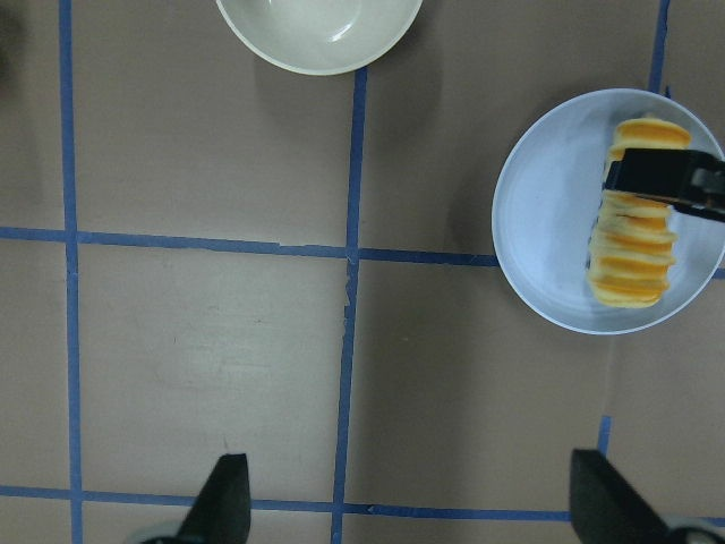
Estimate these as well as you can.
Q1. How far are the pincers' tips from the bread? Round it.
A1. 13 inches

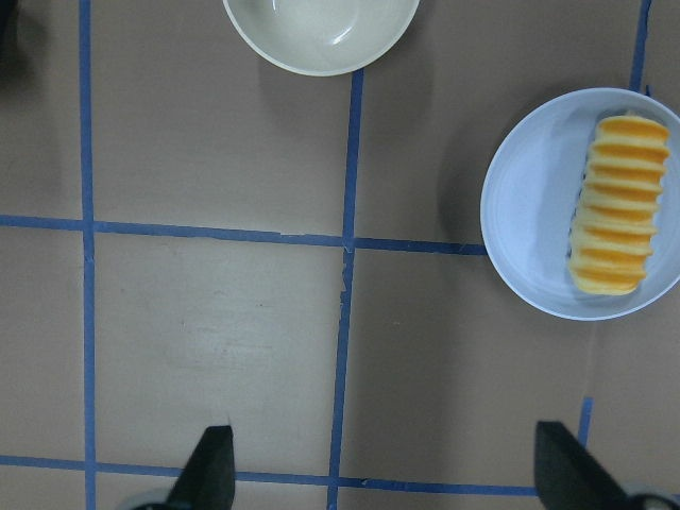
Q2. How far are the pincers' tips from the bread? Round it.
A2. 13 inches

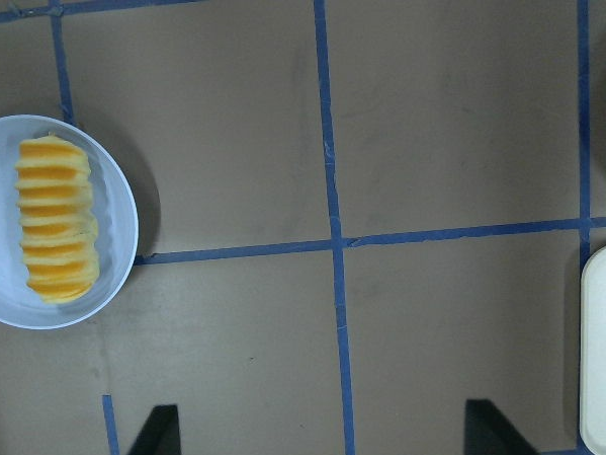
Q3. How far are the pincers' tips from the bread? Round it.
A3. 13 inches

